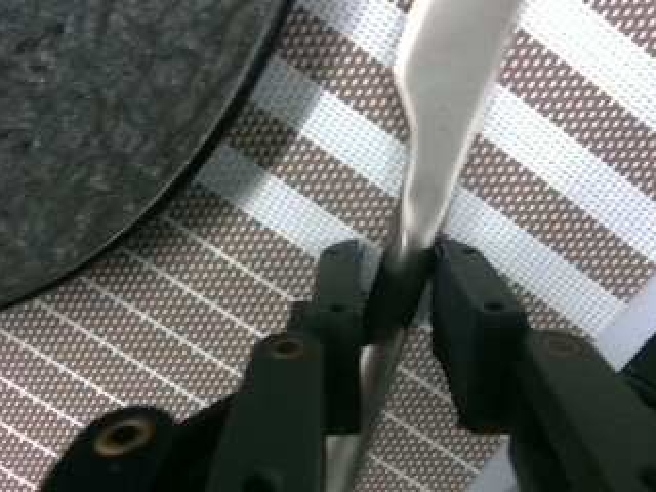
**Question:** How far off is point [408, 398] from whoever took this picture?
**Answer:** The camera sees point [408, 398] at a depth of 11.9 cm.

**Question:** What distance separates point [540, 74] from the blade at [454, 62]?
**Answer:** The straight-line distance between point [540, 74] and the blade at [454, 62] is 2.8 cm.

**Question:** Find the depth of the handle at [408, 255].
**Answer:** From the viewpoint of this photo, the handle at [408, 255] is 9.1 cm away.

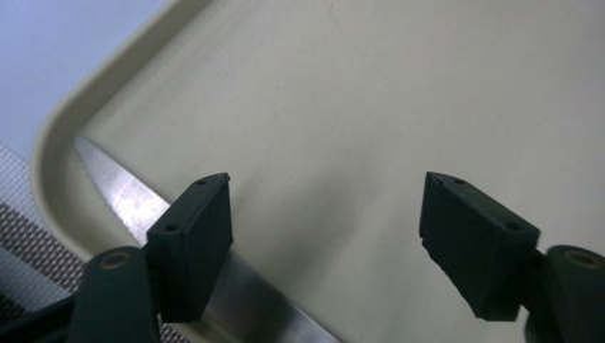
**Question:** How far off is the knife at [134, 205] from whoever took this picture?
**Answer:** The camera sees the knife at [134, 205] at a depth of 11.6 cm.

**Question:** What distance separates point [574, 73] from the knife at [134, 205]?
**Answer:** The straight-line distance between point [574, 73] and the knife at [134, 205] is 22.7 cm.

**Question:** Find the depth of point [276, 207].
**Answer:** From the viewpoint of this photo, point [276, 207] is 12.7 cm away.

